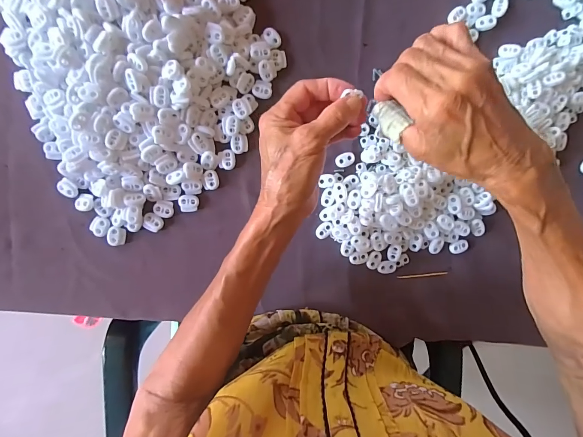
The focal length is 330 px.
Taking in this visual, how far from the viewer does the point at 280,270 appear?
39.5 cm

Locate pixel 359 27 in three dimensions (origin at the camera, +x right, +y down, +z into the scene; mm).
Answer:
(76, -215, 365)

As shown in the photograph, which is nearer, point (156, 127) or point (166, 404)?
point (166, 404)

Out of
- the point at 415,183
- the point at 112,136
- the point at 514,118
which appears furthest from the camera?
the point at 415,183

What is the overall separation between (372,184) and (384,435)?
237mm

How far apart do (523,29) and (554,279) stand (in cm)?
30.4

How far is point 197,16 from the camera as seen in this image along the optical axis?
331 millimetres

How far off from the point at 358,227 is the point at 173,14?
290 millimetres

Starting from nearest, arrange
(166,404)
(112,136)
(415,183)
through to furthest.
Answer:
(166,404)
(112,136)
(415,183)

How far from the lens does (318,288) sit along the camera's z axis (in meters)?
0.39

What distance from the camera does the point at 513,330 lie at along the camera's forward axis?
399 mm

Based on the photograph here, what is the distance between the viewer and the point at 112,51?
0.32m

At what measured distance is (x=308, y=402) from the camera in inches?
10.56

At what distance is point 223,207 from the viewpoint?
14.75 inches

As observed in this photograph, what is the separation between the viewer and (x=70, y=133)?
0.33 metres

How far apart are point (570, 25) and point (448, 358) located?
43.3 centimetres

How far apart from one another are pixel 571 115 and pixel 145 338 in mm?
613

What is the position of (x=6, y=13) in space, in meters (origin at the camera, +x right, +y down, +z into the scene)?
(-0.286, -0.205, 0.326)

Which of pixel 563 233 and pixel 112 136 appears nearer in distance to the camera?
pixel 563 233

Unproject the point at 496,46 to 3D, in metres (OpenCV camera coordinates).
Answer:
(0.240, -0.202, 0.381)

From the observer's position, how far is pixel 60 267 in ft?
1.21

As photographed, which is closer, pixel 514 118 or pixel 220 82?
pixel 514 118

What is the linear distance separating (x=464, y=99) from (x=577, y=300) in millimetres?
187
